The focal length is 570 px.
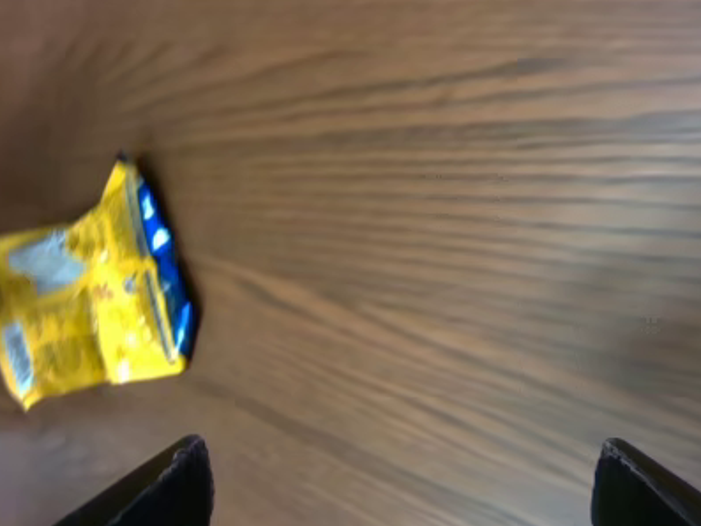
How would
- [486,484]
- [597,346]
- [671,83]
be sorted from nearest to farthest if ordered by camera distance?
[671,83] < [597,346] < [486,484]

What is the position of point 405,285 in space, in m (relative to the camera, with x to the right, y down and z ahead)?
(0.026, 0.010, 0.266)

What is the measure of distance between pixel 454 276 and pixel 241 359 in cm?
14.3

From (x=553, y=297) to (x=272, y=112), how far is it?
0.567 ft

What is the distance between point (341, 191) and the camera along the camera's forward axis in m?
0.282

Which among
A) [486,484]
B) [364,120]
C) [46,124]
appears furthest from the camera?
[46,124]

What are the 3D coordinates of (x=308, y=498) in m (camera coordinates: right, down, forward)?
(-0.022, 0.126, 0.309)

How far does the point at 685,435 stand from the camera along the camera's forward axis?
201mm

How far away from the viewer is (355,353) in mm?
285

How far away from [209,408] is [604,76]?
0.906 feet

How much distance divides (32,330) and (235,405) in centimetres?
14.6

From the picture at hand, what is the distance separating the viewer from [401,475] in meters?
0.274

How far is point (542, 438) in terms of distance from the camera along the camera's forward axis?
0.232 meters

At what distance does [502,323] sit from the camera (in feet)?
0.785

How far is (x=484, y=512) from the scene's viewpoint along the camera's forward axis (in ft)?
0.821

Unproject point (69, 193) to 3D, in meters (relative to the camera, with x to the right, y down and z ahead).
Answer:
(-0.195, -0.049, 0.416)

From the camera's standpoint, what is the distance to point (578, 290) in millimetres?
220

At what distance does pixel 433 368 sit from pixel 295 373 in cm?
8.3

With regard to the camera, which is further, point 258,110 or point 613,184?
point 258,110

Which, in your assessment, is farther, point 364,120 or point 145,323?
point 145,323

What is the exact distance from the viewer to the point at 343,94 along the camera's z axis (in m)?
0.279

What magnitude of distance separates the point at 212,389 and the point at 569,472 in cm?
20.8

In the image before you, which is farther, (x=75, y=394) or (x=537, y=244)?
(x=75, y=394)
